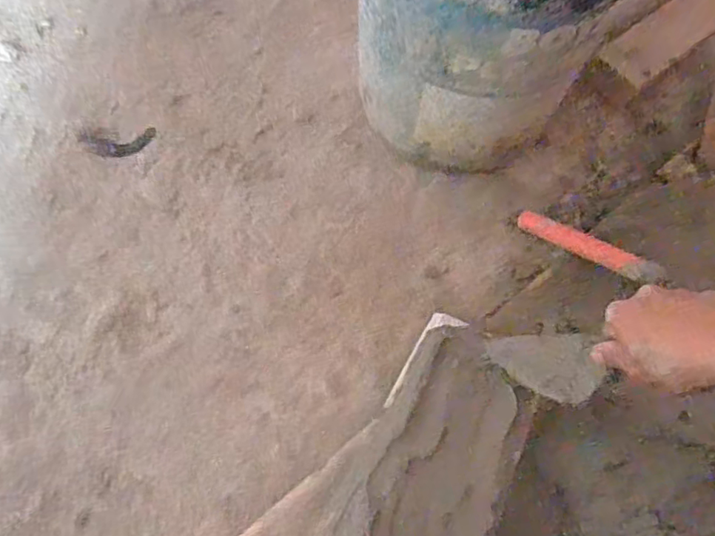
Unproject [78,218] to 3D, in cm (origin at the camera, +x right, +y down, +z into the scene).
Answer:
(-31.8, -5.7, 64.2)

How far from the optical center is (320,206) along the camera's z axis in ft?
2.211

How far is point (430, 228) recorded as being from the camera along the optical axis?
0.667m

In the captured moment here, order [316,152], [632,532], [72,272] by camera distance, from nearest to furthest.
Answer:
[632,532], [72,272], [316,152]

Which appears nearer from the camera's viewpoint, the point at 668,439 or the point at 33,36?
the point at 668,439

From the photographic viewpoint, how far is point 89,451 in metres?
0.534

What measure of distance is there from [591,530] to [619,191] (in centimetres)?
39.5

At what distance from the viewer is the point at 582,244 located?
0.620 m

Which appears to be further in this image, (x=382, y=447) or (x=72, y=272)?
(x=72, y=272)

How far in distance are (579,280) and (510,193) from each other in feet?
0.444

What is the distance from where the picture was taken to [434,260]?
65.0 cm

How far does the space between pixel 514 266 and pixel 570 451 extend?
0.676 feet

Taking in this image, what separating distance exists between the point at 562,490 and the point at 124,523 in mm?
409

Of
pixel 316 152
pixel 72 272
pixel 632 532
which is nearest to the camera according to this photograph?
pixel 632 532

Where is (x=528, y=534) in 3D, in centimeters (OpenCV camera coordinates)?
(16.2, 25.3, 53.5)

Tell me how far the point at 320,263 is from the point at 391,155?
6.82 inches

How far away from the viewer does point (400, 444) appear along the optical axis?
1.669 ft

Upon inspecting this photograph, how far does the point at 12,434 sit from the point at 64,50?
0.504 meters

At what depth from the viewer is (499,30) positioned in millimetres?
489

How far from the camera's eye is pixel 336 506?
480 mm

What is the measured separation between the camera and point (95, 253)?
2.051 ft

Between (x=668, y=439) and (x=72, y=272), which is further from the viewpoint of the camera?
(x=72, y=272)

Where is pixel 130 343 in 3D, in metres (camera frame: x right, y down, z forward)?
(-0.237, 0.079, 0.587)
